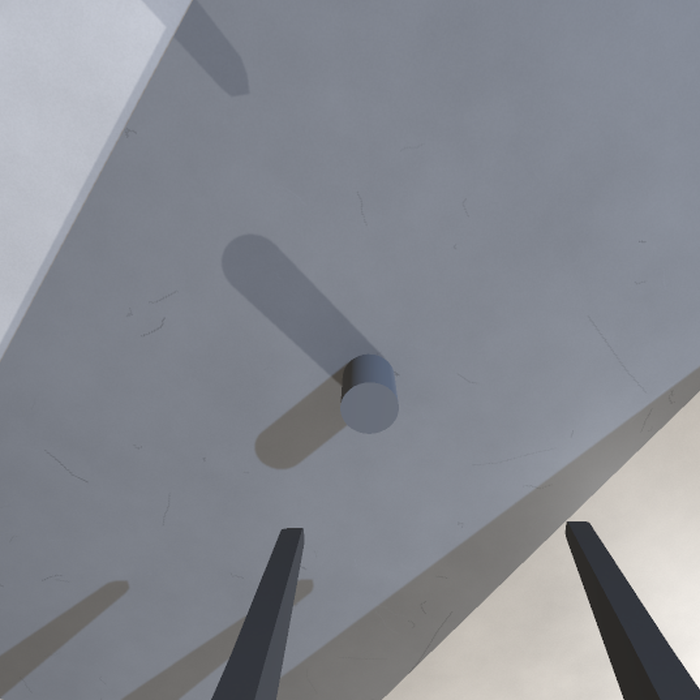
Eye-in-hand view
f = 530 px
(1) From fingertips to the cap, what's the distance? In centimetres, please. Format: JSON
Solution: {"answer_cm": 5.3}
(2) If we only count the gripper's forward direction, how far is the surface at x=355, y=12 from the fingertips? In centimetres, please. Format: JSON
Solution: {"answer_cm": 6.3}
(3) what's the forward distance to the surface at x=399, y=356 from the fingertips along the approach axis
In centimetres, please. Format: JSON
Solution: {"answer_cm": 6.4}
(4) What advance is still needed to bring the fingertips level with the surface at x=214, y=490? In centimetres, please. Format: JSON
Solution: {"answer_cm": 5.9}
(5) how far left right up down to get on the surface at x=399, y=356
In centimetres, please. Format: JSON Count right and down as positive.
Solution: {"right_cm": -1.1, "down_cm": -3.5}
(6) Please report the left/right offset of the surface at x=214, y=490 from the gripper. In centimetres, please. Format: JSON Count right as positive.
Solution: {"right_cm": -9.5}
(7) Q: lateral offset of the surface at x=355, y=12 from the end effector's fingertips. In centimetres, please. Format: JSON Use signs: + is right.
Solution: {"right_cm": -2.6}
